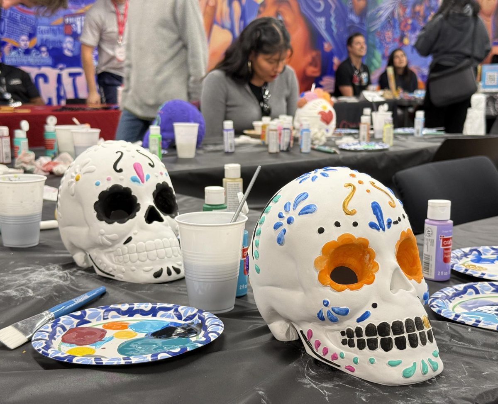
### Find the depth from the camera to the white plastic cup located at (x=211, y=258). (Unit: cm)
104.3 cm

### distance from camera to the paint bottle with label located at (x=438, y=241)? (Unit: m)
1.167 m

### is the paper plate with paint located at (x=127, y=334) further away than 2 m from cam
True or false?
false

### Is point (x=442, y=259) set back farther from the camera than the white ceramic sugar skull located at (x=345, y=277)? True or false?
true

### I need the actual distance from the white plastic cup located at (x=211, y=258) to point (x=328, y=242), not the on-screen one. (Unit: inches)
7.8 in

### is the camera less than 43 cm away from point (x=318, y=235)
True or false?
false

